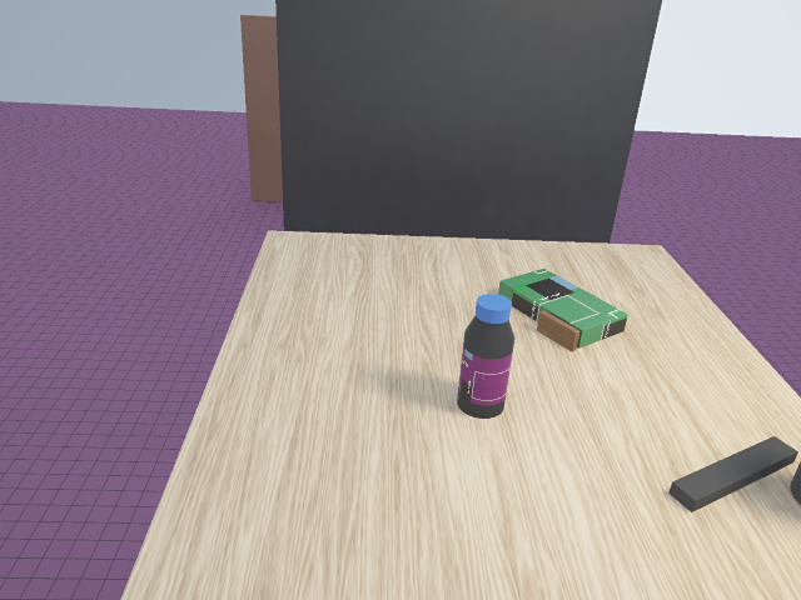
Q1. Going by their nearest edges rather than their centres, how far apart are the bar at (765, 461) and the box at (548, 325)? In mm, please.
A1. about 193 millimeters

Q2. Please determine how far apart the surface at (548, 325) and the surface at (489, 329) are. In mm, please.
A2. about 184 millimeters

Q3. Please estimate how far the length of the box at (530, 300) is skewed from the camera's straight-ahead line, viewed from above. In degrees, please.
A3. about 35 degrees

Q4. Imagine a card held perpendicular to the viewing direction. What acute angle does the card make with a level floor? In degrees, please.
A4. about 62 degrees

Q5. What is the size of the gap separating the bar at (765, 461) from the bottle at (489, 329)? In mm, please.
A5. about 154 millimeters

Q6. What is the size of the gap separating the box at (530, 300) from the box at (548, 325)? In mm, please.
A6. about 5 millimeters

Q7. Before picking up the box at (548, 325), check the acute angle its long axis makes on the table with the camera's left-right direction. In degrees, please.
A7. about 54 degrees

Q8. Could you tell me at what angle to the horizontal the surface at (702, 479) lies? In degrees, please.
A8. about 0 degrees

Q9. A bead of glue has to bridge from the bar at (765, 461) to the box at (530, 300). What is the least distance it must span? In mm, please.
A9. about 195 millimeters

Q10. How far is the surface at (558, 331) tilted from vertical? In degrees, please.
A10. about 1 degree

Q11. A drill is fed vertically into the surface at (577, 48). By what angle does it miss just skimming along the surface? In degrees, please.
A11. about 0 degrees

